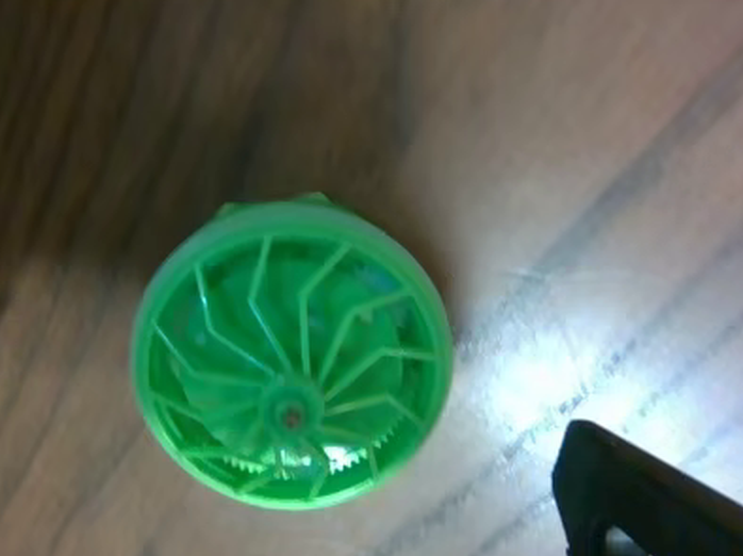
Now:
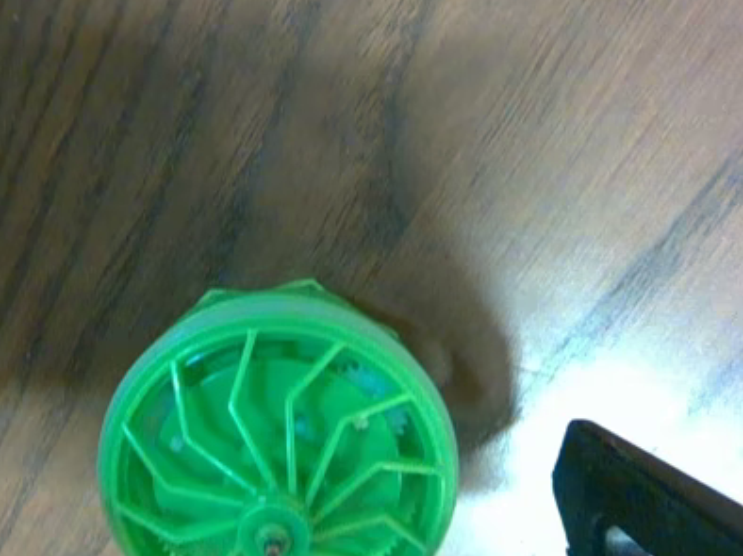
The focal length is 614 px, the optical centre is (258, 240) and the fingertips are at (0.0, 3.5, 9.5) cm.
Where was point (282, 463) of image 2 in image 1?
[297, 351]
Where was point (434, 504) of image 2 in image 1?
[431, 388]
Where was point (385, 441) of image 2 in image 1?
[388, 332]
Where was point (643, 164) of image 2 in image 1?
[632, 82]
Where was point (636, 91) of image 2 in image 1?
[627, 12]
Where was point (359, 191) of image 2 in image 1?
[365, 111]
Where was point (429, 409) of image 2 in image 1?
[427, 304]
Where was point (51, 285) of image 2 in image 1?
[77, 206]
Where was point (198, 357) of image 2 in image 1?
[219, 261]
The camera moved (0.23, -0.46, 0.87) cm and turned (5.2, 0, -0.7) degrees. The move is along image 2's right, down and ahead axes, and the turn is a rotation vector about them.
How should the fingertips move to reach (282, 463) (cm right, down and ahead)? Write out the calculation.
Same point in image 1: (297, 351)
Lens distortion: small
With the camera's turn undone = (297, 351) rotated by (-5.2, 0, 0.7) degrees = (296, 410)
Shift in y = 410 - 463 = -53 px
Pixels from centre = 410 - 240 = 170 px
Depth = (focal length * move down - pixels from centre * move ahead) / shift = (614 * (-0.46) - 170 * 0.87) / (-53) = (-282.44 - 147.9) / (-53) = -430.34 / (-53) = 8.1 cm
Right of the camera = (x - centre x) * depth / focal length = (282 - 258) * 8.1 / 614 = 0.3 cm
Down from the camera = (y - centre y) * depth / focal length = (463 - 240) * 8.1 / 614 = 2.9 cm
Offset = (right, down, depth) - fingertips = (0.3, 2.9, 8.1) - (0.0, 3.5, 9.5) = (0.3, -0.6, -1.4) cm
Between the fingers? maybe
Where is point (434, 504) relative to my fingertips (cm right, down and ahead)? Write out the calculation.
Same point in image 1: (431, 388)
Lens distortion: small
With the camera's turn undone = (431, 388) rotated by (-5.2, 0, 0.7) degrees = (433, 451)
Shift in y = 451 - 504 = -53 px
Pixels from centre = 451 - 240 = 211 px
Depth = (focal length * move down - pixels from centre * move ahead) / shift = (614 * (-0.46) - 211 * 0.87) / (-53) = (-282.44 - 183.57) / (-53) = -466.01 / (-53) = 8.8 cm
Right of the camera = (x - centre x) * depth / focal length = (434 - 258) * 8.8 / 614 = 2.5 cm
Down from the camera = (y - centre y) * depth / focal length = (504 - 240) * 8.8 / 614 = 3.8 cm
Offset = (right, down, depth) - fingertips = (2.5, 3.8, 8.8) - (0.0, 3.5, 9.5) = (2.5, 0.3, -0.7) cm
Between the fingers? maybe
